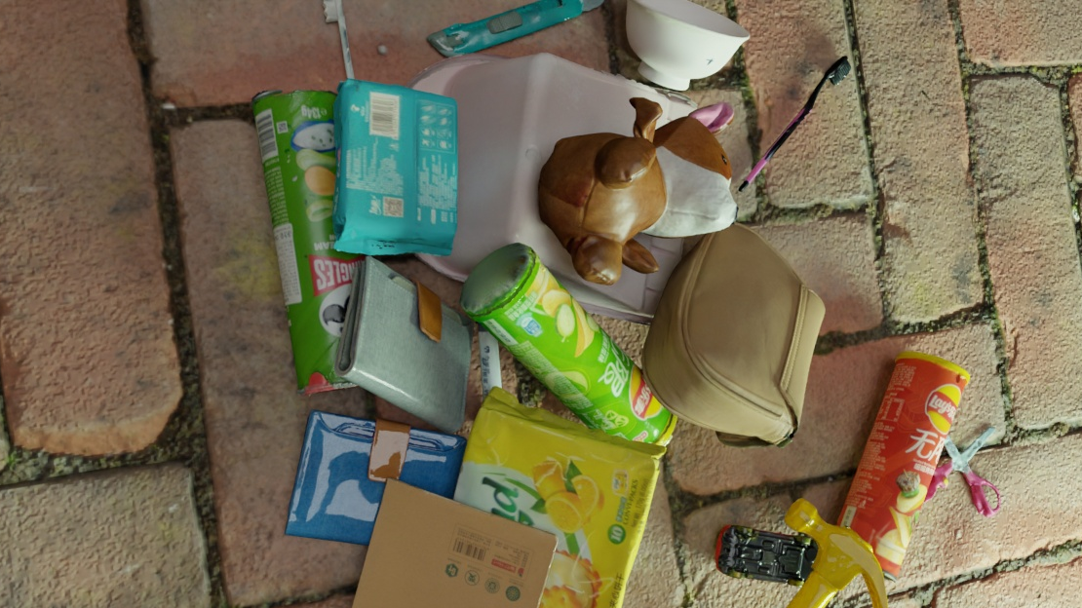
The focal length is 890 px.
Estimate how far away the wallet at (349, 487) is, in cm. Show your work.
Edges: (297, 470), (452, 497)
Real size: about 13.0 cm
Apparent size = sqrt((452 - 297)^2 + (497 - 470)^2) = 157 px
Depth = focal length * real size / apparent size = 890 * 13.0 / 157 = 73.7 cm
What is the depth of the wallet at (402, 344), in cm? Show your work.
Edges: (364, 257), (458, 430)
Real size: about 15.5 cm
Apparent size = sqrt((458 - 364)^2 + (430 - 257)^2) = 197 px
Depth = focal length * real size / apparent size = 890 * 15.5 / 197 = 70.0 cm
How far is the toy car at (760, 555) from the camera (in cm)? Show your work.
Edges: (715, 545), (815, 559)
Real size: about 9.5 cm
Apparent size = sqrt((815 - 715)^2 + (559 - 545)^2) = 101 px
Depth = focal length * real size / apparent size = 890 * 9.5 / 101 = 83.7 cm
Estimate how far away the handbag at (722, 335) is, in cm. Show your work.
Edges: (757, 233), (694, 425)
Real size: about 17.7 cm
Apparent size = sqrt((757 - 694)^2 + (425 - 233)^2) = 202 px
Depth = focal length * real size / apparent size = 890 * 17.7 / 202 = 78.0 cm
